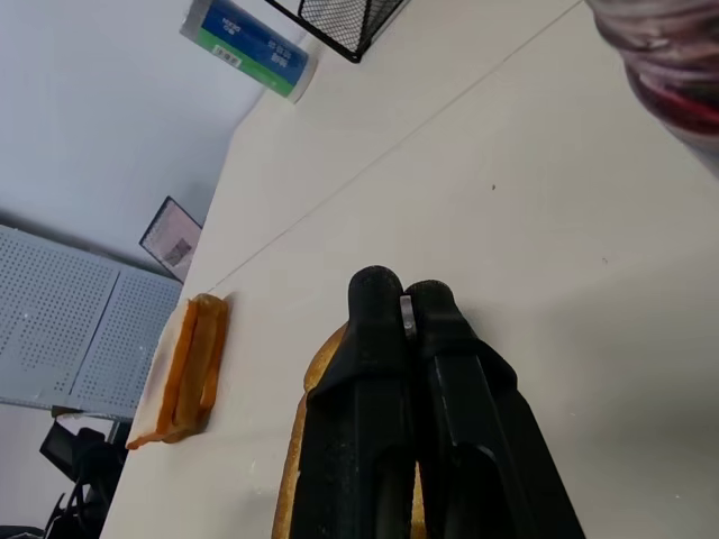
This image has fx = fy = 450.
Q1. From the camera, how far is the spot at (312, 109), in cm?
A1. 47.9 cm.

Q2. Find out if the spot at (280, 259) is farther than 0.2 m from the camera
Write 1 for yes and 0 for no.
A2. 1

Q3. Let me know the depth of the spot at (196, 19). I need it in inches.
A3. 18.9 in.

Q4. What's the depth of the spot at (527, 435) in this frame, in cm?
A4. 6.2 cm.

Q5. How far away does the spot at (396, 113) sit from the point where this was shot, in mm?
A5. 305 mm.

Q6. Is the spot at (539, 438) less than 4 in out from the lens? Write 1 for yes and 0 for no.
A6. 1

